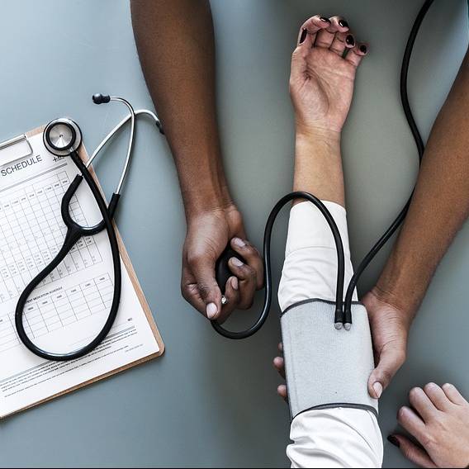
Prompt: What would you say the width of the blood pressure cuff at column 326, row 357 is?
Response: 4.7 in

Prompt: Can you estimate how wide the stethoscope chest piece at column 62, row 136 actually is?
Response: 1.7 in

Prompt: What's the range from the camera to the stethoscope at column 69, row 146?
Response: 41.0 in

Prompt: What depth would a depth sensor at the camera report for the blood pressure cuff at column 326, row 357?
Response: 36.4 in

